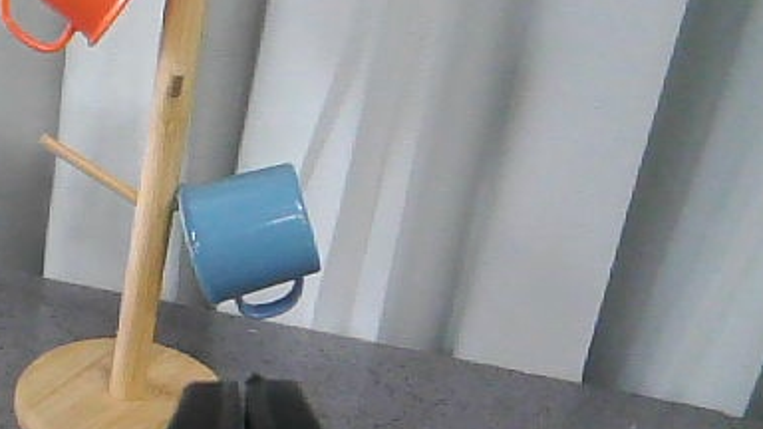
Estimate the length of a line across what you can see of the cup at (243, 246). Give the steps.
Physical span ≈ 6.9 cm
Opposite edges: (191, 259), (313, 231)
Span in pixels = √((313 - 191)² + (259 - 231)²) = 125 px
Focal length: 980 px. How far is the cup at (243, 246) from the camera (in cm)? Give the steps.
Distance = focal length × physical span / span in pixels = 980 × 6.9 / 125 = 54.1 cm
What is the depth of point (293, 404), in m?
0.104
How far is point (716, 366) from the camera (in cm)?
71.6
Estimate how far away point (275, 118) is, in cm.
68.3
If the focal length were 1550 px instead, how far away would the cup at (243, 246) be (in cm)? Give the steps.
Distance = focal length × physical span / span in pixels = 1550 × 6.9 / 125 = 85.6 cm
